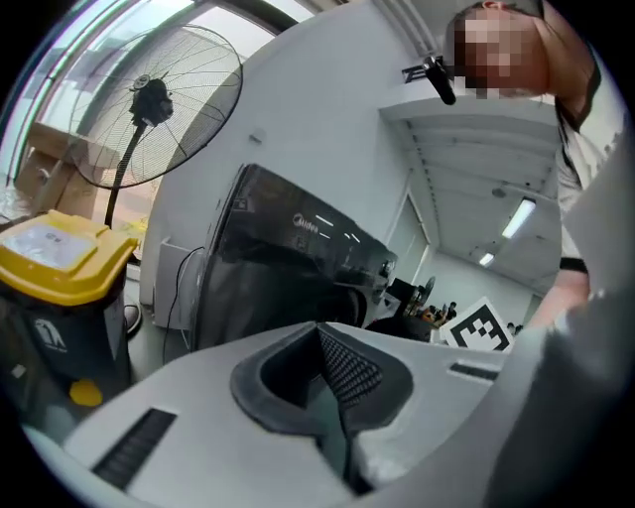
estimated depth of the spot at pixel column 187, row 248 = 28.2 in
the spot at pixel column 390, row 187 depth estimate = 69.2 in
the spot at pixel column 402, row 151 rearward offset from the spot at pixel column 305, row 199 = 58.0 in
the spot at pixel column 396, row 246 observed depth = 108.6 in
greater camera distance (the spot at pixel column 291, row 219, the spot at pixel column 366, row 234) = The spot at pixel column 366, row 234
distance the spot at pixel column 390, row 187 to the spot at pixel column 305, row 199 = 77.7 in
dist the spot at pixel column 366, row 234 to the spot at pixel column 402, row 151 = 85.5 in
